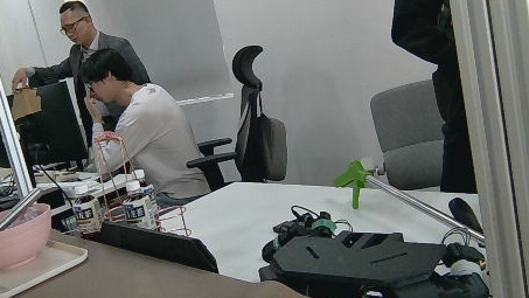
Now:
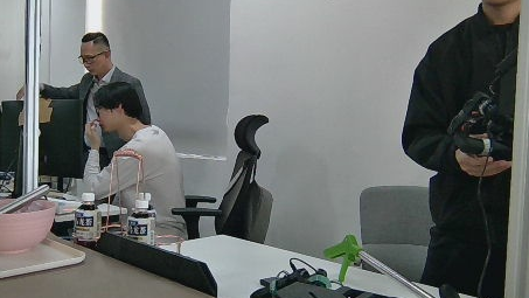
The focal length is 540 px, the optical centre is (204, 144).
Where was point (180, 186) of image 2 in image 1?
[190, 137]
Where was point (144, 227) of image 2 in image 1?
[140, 208]
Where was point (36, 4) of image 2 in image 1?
out of view
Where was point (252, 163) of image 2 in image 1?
[256, 96]
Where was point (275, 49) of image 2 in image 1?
out of view
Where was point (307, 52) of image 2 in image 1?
out of view
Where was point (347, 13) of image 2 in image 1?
out of view
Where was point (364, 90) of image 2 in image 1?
out of view
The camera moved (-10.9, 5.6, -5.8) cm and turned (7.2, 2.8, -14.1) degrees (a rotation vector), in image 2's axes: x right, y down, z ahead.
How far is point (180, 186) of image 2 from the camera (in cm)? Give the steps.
Same point in image 1: (190, 137)
Lens distortion: small
With the camera's turn undone = (190, 137) rotated by (-7.2, -2.8, 14.1) degrees = (157, 198)
Disparity in x = 157 - 180 = -23 px
Pixels from centre = 157 - 204 = -47 px
Depth = (focal length × move right - pixels from centre × move ahead) / disparity = (540 × (-10.9) - (-47) × (-5.8)) / (-23) = (-5886 - 272.6) / (-23) = -6158.6 / (-23) = 267.8 cm
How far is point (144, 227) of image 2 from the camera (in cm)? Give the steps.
Same point in image 1: (140, 208)
Lens distortion: small
With the camera's turn undone = (140, 208) rotated by (-7.2, -2.8, 14.1) degrees = (89, 257)
Disparity in x = 89 - 144 = -55 px
Pixels from centre = 89 - 204 = -115 px
Depth = (focal length × move right - pixels from centre × move ahead) / disparity = (540 × (-10.9) - (-115) × (-5.8)) / (-55) = (-5886 - 667) / (-55) = -6553 / (-55) = 119.1 cm
